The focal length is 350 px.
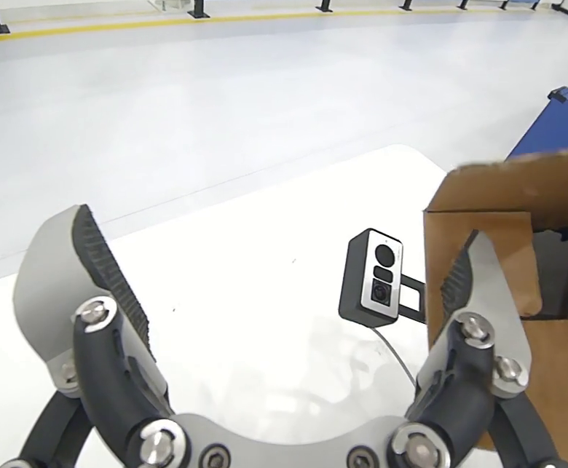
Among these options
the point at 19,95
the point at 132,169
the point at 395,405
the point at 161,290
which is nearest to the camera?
the point at 395,405

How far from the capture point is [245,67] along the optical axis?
2.351 meters

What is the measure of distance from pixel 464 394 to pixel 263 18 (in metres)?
3.533

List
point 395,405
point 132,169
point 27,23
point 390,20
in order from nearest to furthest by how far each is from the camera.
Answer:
point 395,405, point 132,169, point 27,23, point 390,20

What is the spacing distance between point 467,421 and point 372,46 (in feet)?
11.551

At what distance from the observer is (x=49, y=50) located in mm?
2047

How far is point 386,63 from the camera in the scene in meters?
2.833

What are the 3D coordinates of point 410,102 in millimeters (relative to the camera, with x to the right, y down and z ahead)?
(916, -953, 2463)

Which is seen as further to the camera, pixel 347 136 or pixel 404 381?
pixel 347 136

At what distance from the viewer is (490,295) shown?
96mm

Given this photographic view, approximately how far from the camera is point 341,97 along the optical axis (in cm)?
232.0

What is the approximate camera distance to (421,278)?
534mm

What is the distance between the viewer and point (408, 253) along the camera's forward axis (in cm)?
56.3

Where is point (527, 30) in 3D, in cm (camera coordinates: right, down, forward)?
(348.6, -291.1, 465.2)

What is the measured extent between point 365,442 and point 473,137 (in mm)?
2659

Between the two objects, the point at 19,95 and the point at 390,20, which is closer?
the point at 19,95

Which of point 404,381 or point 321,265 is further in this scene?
point 321,265

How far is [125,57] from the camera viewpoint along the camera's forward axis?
2165 mm

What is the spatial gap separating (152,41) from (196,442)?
2827 millimetres

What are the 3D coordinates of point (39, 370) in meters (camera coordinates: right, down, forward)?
(-0.255, 0.143, 0.359)

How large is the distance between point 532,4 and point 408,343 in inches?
313.66

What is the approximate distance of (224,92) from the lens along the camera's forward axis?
6.874ft

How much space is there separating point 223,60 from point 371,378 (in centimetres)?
243.7
